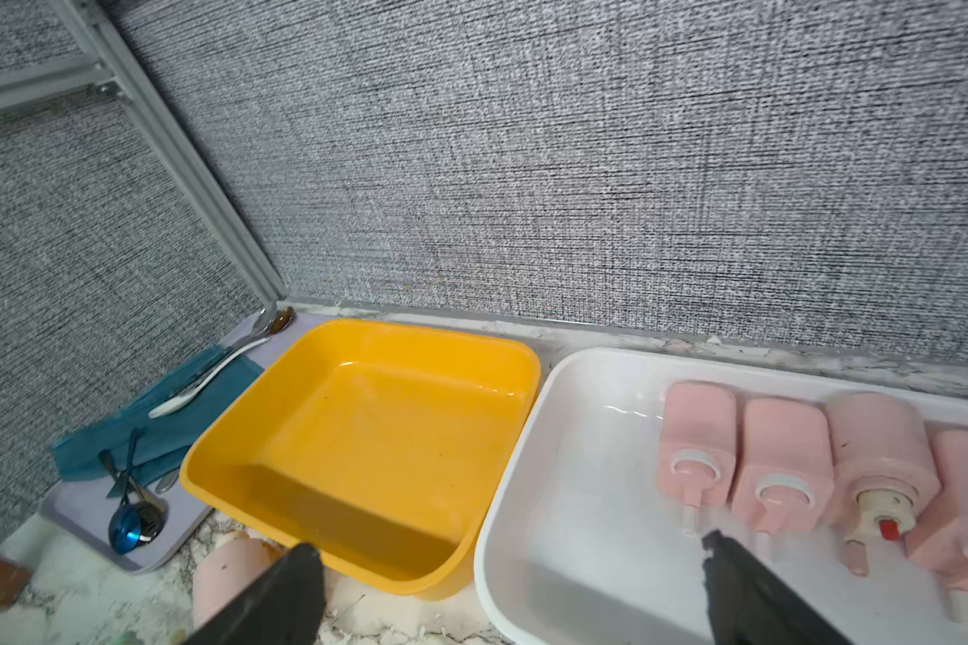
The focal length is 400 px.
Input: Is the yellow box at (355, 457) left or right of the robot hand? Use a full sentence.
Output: Relative to the end effector, the yellow box falls on the left.
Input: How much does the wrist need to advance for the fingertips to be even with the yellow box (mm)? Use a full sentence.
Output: Projected onto the approach axis, the distance from the fingertips to the yellow box comes to 302 millimetres.
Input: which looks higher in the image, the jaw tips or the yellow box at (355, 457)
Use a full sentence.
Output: In the image, the yellow box at (355, 457) appears higher than the jaw tips.
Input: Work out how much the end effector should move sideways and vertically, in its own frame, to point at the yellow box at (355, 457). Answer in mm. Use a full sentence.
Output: The sideways and vertical offset from the gripper's axis to the yellow box at (355, 457) is 190 millimetres to the left and 238 millimetres down.
